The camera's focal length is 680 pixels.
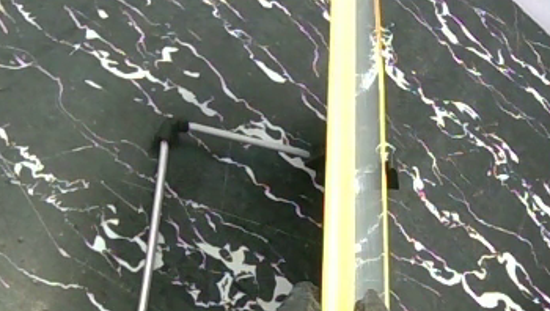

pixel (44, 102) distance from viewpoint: 16.3 in.
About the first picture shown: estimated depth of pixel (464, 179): 21.6 in.
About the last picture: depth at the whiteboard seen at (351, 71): 6.2 in.
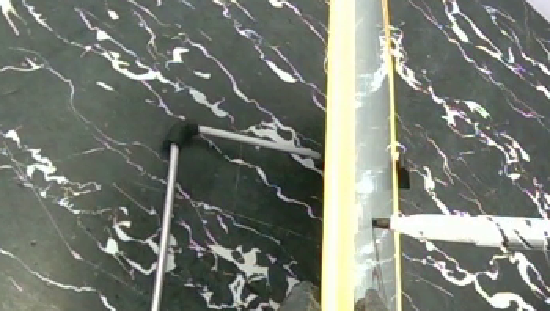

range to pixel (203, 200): 16.6 in.
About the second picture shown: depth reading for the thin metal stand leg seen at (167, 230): 15.7 in.
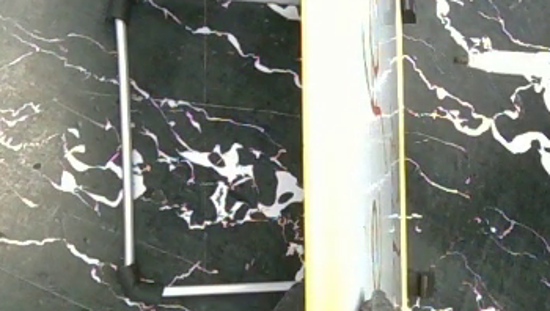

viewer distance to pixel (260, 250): 14.3 in.
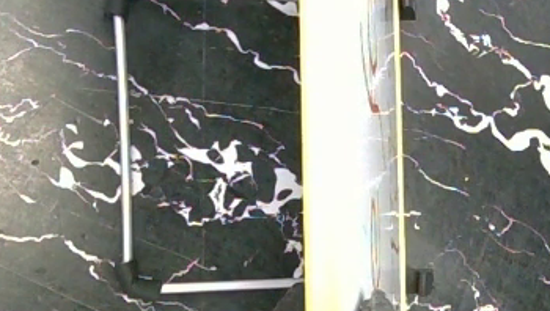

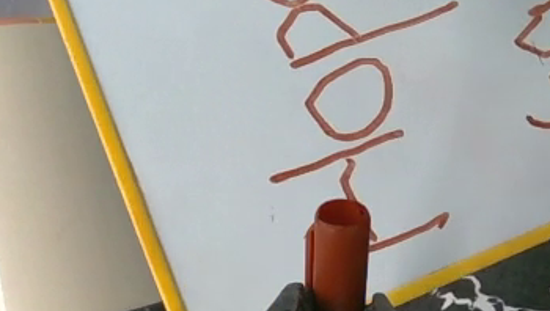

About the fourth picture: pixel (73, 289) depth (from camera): 12.8 in.
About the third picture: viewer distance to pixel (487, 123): 17.1 in.
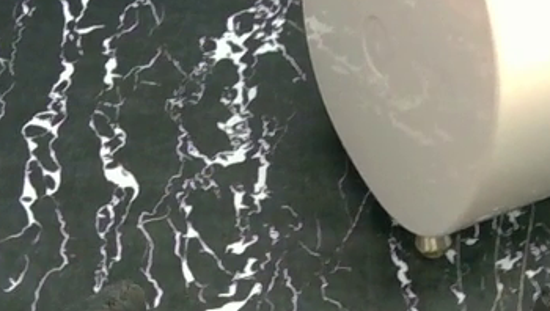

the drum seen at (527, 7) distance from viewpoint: 11.6 in.
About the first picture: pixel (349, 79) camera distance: 6.2 in.
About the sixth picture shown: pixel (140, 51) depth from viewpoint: 22.9 in.
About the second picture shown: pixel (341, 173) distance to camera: 5.7 in.
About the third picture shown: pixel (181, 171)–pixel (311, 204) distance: 10.0 in.
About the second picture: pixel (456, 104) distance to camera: 23.1 in.
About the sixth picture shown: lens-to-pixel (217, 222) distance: 18.9 in.
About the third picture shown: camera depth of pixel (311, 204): 4.1 in.
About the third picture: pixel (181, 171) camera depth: 13.9 in.
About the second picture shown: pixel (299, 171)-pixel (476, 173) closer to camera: Pixel (299, 171).
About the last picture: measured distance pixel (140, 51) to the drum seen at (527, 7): 14.3 in.
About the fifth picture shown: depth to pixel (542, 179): 10.0 in.
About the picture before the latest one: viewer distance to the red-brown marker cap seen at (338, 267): 5.1 in.
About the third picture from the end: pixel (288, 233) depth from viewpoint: 14.6 in.
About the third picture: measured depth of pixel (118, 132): 13.6 in.
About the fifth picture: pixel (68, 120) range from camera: 14.9 in.
